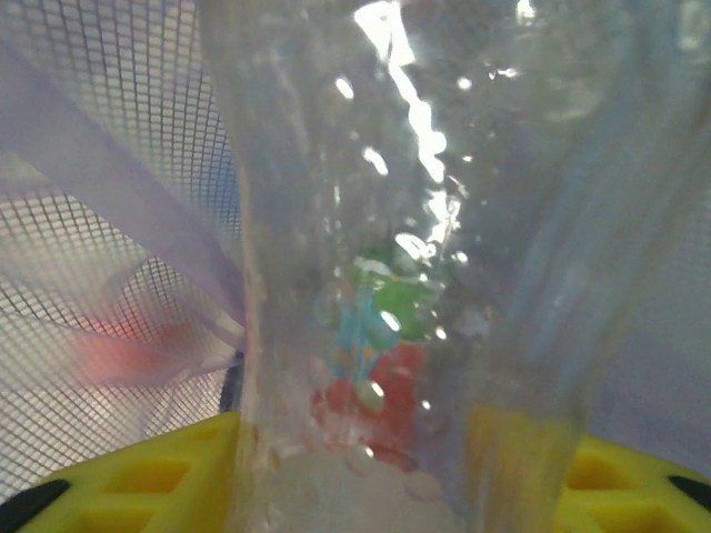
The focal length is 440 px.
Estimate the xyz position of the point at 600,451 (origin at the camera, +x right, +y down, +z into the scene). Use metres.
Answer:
(0.040, 0.029, 0.070)

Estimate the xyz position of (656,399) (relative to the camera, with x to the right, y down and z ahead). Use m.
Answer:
(0.182, 0.078, 0.262)

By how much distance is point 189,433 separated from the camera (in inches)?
3.08

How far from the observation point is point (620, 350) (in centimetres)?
27.0

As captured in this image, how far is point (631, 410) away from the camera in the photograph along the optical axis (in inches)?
10.36

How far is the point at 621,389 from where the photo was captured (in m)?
0.267

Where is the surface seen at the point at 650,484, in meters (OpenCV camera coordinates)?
(0.041, 0.030, 0.061)

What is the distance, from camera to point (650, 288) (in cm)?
27.1

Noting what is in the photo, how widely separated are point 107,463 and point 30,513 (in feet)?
0.043

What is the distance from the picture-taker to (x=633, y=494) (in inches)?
2.30

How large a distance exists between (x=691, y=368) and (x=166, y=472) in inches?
11.93

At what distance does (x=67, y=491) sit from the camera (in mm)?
60

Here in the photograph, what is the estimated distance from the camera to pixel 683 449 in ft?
0.835

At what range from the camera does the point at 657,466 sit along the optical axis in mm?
65
